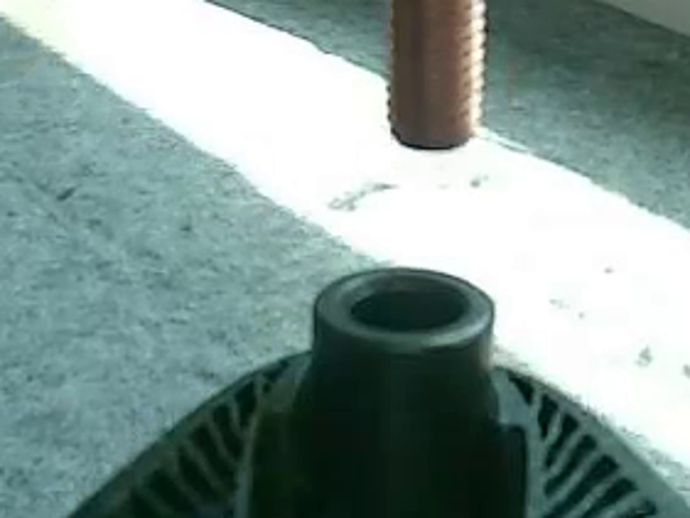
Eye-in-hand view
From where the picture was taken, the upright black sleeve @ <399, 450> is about 115 millimetres away.
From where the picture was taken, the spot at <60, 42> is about 480 millimetres away.
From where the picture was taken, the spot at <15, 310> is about 339 millimetres away.
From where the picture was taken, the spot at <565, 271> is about 360 millimetres away.
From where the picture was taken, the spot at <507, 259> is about 365 millimetres away.
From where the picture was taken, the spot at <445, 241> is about 371 millimetres away.
